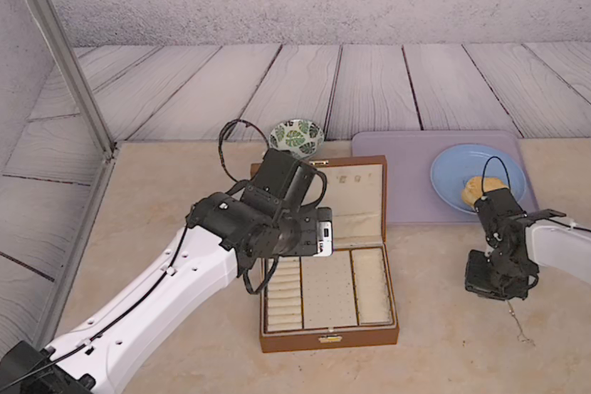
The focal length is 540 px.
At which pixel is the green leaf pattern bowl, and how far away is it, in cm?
(301, 137), 121.7 cm
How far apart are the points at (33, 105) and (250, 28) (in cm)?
42.6
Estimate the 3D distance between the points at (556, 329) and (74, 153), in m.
1.000
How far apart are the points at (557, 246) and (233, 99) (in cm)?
76.0
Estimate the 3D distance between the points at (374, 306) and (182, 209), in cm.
46.7
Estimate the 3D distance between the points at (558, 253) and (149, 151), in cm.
92.8
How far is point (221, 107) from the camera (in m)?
1.207
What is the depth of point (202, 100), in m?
1.177
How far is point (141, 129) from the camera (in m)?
1.252
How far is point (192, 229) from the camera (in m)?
0.545
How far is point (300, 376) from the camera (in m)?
0.891
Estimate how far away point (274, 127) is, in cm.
120.8
